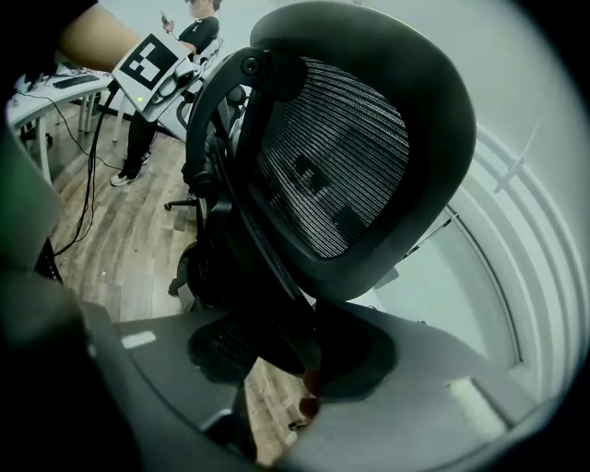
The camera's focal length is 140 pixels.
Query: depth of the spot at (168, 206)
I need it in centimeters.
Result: 92.1 centimeters
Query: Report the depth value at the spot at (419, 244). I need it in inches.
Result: 39.5 inches
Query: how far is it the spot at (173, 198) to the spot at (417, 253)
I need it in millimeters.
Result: 2271 millimeters
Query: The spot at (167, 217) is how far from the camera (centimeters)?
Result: 90.3 centimeters
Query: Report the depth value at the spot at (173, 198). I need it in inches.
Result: 40.4 inches
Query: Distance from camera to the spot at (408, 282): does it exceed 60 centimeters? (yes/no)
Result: yes
